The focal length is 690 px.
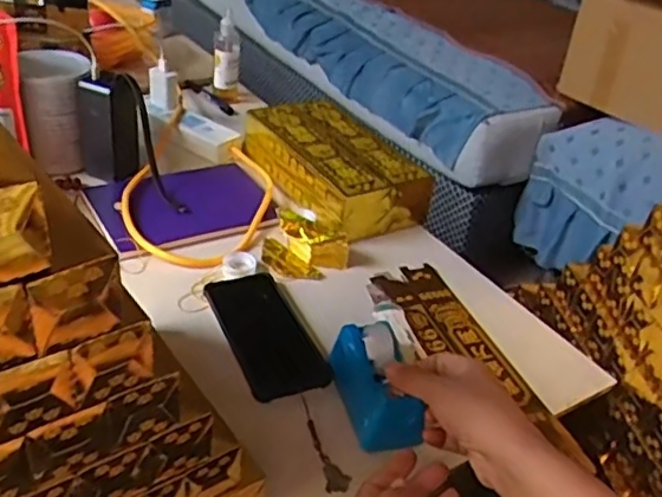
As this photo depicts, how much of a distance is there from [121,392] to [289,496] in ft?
0.748

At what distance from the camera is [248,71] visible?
2.135 m

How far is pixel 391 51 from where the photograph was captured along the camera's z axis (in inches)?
68.57

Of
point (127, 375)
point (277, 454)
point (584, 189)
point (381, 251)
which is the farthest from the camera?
point (584, 189)

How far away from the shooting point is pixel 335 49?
1.843m

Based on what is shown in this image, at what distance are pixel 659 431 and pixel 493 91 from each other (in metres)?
1.011

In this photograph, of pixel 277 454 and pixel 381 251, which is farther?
pixel 381 251

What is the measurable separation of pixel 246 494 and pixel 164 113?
26.48 inches

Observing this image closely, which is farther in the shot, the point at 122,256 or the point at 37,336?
the point at 122,256

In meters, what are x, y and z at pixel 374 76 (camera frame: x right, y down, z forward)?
(0.106, -0.425, 1.704)

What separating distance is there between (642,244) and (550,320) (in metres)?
0.165

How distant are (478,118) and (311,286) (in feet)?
2.737

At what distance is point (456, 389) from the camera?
50.2cm

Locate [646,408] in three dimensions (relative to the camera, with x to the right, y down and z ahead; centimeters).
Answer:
(29.8, 15.2, 66.4)

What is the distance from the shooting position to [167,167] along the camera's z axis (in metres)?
0.991

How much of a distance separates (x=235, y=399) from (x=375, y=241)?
317mm

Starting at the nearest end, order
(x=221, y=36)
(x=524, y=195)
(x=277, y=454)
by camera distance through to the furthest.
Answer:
(x=277, y=454) → (x=221, y=36) → (x=524, y=195)

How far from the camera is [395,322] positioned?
0.702 metres

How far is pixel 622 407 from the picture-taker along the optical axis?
2.274ft

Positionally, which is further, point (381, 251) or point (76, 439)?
point (381, 251)

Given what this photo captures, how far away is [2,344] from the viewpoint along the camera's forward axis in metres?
0.297

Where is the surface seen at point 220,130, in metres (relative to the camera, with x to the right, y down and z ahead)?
(-0.158, -0.169, 0.978)

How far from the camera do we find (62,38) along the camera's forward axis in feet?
2.899
